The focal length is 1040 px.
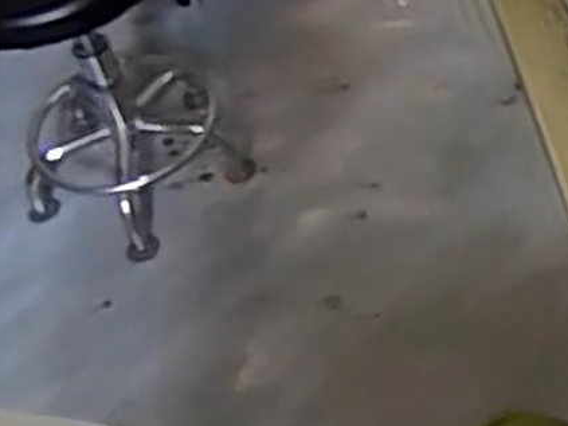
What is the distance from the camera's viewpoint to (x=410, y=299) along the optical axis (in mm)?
1487

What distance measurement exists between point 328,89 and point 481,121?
0.31 metres

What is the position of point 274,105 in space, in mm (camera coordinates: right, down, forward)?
(-16, -190, 1858)

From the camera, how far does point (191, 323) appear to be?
1.62 m

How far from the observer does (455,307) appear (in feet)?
4.67

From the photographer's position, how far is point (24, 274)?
177.4 centimetres

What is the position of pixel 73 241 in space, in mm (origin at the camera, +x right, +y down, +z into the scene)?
(-330, 42, 1739)

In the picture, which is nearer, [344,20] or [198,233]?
[198,233]

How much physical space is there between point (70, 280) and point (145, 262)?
134 millimetres

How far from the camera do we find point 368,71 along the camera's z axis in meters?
1.84

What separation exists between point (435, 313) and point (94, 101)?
0.71 meters

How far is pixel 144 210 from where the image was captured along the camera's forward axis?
5.634 ft

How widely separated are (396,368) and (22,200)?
750 millimetres

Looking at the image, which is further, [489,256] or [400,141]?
[400,141]

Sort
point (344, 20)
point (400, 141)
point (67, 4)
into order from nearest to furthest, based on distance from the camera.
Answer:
point (67, 4)
point (400, 141)
point (344, 20)

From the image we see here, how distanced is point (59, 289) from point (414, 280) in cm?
58.2

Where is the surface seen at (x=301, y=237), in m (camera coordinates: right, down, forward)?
(0.028, 0.037, 1.640)

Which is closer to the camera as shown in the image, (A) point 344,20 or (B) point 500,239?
(B) point 500,239

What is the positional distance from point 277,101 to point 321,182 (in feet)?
0.80

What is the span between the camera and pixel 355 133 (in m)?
1.75

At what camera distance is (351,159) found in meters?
1.70

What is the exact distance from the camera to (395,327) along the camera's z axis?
4.761 feet

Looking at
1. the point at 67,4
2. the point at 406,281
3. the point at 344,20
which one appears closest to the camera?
the point at 67,4
